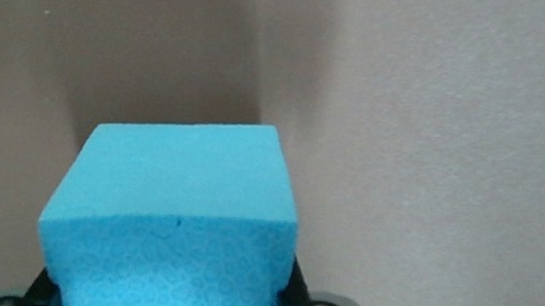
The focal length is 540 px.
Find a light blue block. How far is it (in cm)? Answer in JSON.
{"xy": [169, 223], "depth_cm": 12.2}
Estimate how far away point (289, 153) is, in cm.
19.5
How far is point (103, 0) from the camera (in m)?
0.194
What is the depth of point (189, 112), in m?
0.199
